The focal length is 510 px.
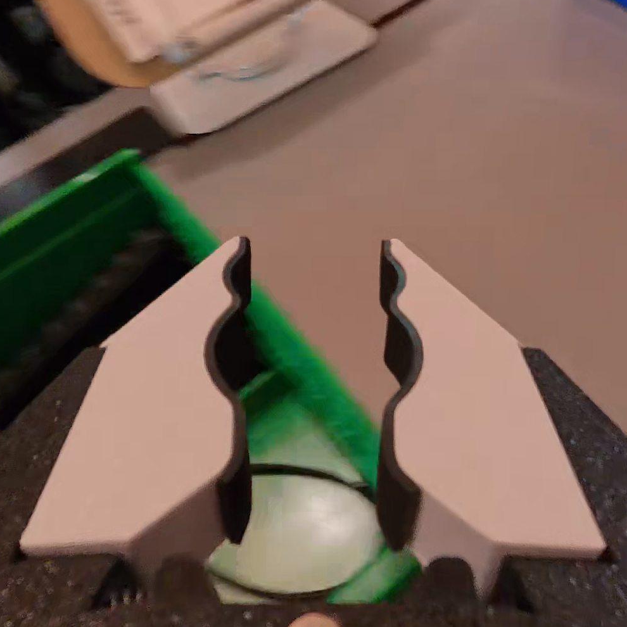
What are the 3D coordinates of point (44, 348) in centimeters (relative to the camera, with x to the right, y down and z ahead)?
(-17.8, 2.2, 34.2)

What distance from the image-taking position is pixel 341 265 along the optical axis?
1.229 feet

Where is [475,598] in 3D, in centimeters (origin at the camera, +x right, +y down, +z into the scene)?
(1.8, 3.2, 5.9)

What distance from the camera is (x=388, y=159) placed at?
42.3 centimetres

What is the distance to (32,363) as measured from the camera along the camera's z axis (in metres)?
0.338

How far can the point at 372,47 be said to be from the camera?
52.1cm

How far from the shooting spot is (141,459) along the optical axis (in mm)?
74

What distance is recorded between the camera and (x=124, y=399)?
0.276 feet

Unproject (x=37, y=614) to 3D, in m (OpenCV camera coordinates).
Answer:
(-0.030, 0.033, 0.057)

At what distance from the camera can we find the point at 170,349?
0.095 metres

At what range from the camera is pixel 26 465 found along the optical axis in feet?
0.241

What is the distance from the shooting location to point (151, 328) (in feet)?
0.329
